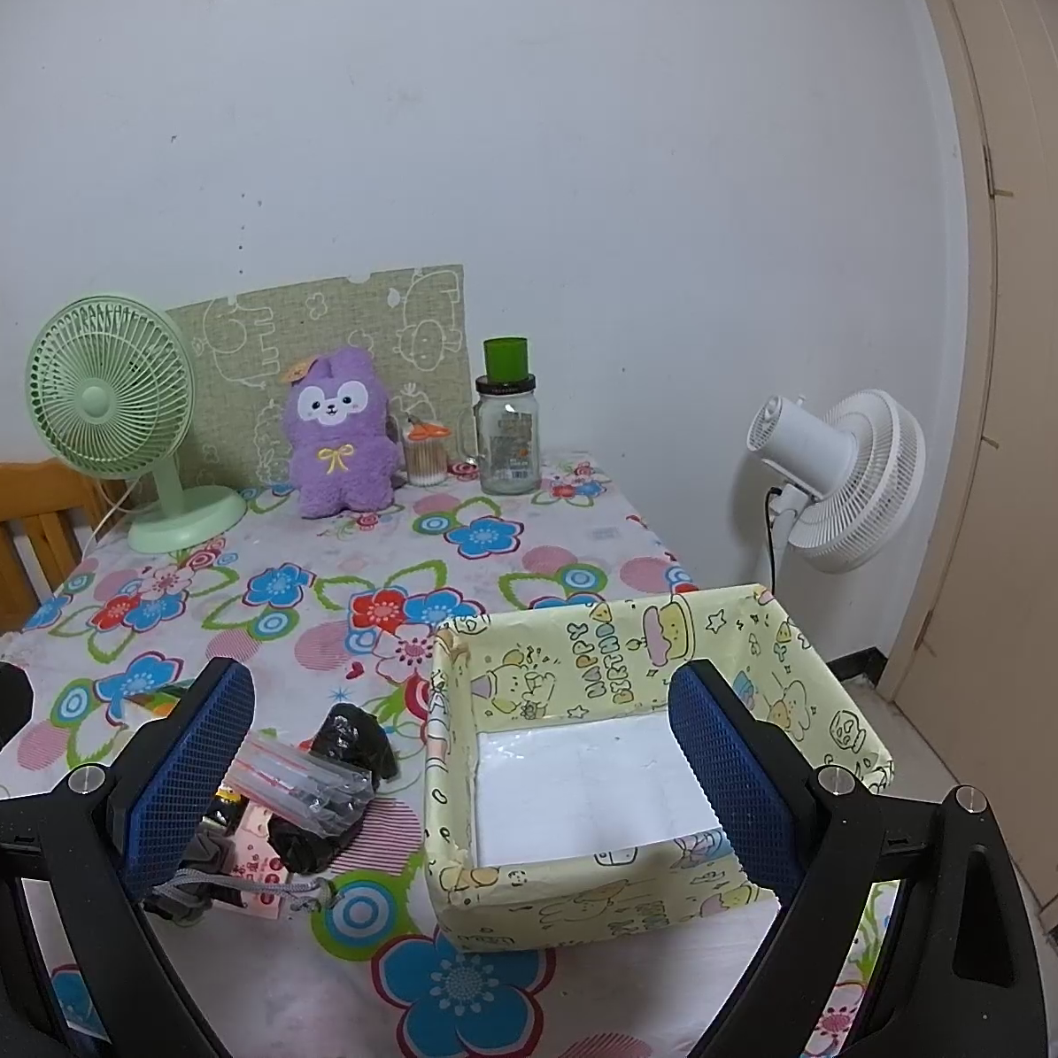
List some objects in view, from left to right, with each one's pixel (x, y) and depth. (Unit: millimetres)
- green desk fan: [110, 384], 482 mm
- clear plastic bag: [324, 798], 234 mm
- purple plush toy: [343, 456], 644 mm
- cotton swab container: [425, 444], 695 mm
- glass jar: [506, 413], 632 mm
- yellow storage box: [561, 666], 297 mm
- white fan: [854, 473], 619 mm

